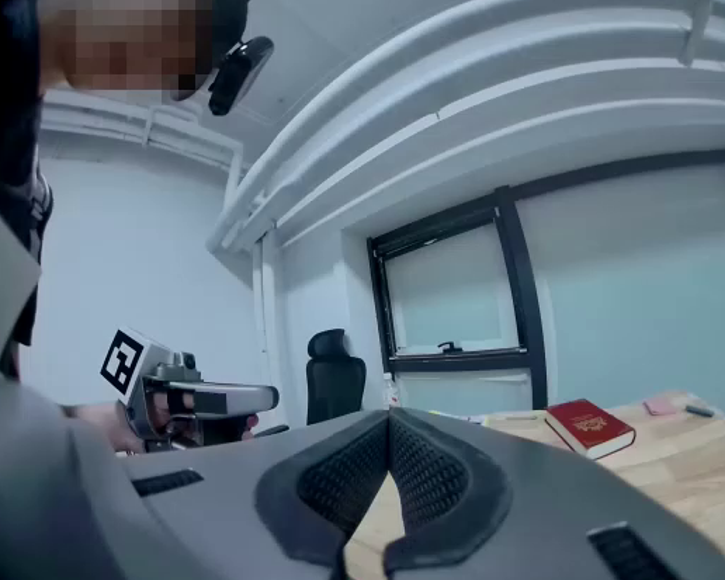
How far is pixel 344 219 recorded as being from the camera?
1.336 m

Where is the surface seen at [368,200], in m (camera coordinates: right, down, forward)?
(0.030, -0.538, 1.222)

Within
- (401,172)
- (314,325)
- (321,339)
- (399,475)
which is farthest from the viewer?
(314,325)

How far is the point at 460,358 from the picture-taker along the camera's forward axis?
1.091m

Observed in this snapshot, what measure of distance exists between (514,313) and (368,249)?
1.042 m

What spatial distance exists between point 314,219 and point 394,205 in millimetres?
676

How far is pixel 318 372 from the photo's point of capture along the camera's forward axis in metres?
1.289

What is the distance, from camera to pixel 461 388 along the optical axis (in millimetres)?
1116

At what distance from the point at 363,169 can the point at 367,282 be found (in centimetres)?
71.5

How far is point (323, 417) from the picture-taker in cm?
113.5

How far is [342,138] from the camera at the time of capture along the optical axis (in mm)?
866

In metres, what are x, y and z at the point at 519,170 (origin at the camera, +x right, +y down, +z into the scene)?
(0.752, -0.612, 0.807)

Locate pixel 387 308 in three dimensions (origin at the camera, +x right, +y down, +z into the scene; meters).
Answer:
(0.169, 0.127, 1.457)

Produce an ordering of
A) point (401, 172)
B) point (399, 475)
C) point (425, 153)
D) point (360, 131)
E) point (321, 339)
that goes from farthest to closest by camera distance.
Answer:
1. point (321, 339)
2. point (401, 172)
3. point (425, 153)
4. point (360, 131)
5. point (399, 475)

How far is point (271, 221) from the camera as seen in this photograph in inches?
55.41

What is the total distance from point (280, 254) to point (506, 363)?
5.930 feet

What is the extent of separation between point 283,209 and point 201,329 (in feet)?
3.561

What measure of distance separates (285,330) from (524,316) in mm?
1617

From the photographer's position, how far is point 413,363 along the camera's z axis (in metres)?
1.290

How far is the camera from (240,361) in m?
1.581

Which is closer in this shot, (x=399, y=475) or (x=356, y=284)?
(x=399, y=475)

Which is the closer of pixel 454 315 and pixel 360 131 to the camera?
pixel 360 131
